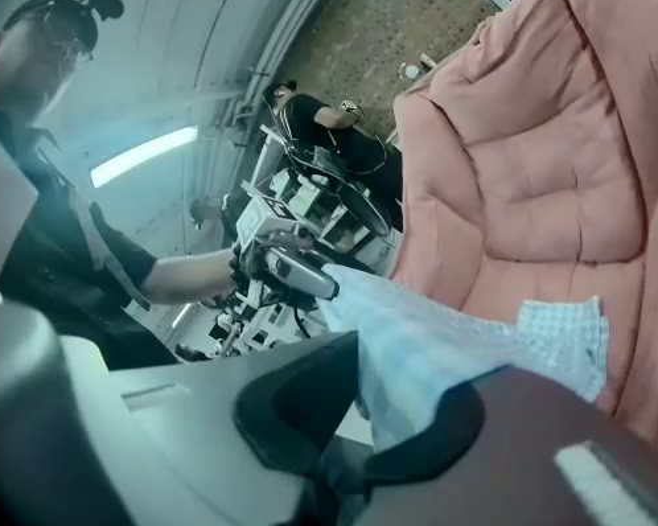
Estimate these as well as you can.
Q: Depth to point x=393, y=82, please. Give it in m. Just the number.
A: 1.65
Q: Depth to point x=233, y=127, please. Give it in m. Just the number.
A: 2.42
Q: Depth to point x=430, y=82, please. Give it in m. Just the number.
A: 0.34
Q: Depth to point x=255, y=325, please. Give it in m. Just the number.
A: 1.20
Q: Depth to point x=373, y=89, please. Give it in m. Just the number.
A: 1.79
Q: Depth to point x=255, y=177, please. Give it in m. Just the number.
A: 2.66
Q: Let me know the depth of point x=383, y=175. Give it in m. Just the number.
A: 1.09
